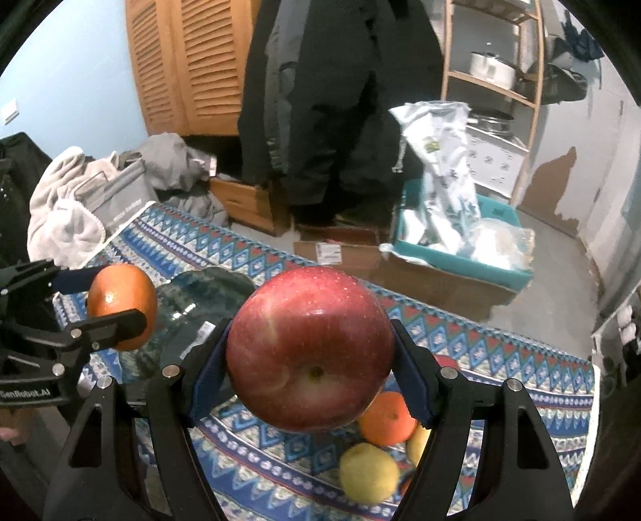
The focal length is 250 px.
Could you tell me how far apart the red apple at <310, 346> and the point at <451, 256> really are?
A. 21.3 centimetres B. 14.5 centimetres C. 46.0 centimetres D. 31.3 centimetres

C

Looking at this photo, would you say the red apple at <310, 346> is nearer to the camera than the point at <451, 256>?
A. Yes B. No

A

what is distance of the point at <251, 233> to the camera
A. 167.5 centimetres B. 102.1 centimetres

B

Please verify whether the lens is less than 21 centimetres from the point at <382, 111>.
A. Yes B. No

B

